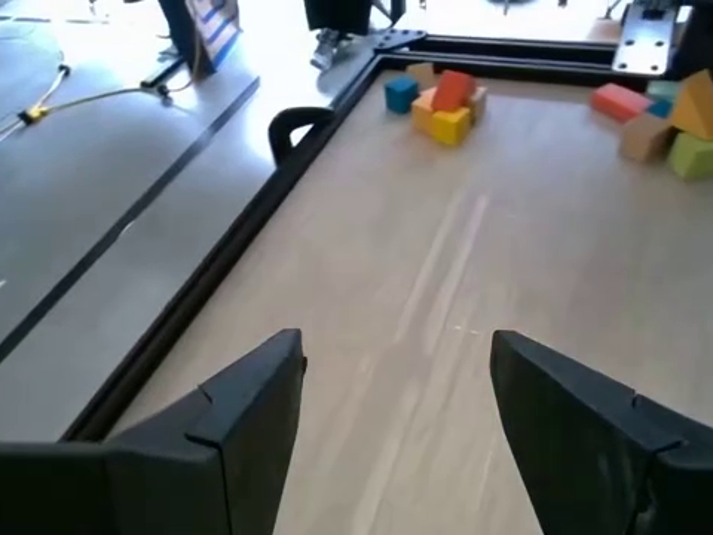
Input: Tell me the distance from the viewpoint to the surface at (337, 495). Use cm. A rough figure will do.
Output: Around 31 centimeters.
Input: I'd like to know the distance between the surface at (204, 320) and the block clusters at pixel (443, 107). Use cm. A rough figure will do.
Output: Estimated: 33 centimeters.
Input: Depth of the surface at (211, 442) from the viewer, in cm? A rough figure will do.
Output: The surface at (211, 442) sits about 6 centimeters away.
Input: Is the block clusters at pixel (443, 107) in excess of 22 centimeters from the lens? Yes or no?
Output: Yes
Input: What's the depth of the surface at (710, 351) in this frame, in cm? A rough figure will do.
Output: 34 centimeters, roughly.
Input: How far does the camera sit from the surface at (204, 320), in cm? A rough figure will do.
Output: The camera is 41 centimeters from the surface at (204, 320).
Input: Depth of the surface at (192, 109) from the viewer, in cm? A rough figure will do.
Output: Looks like 251 centimeters.
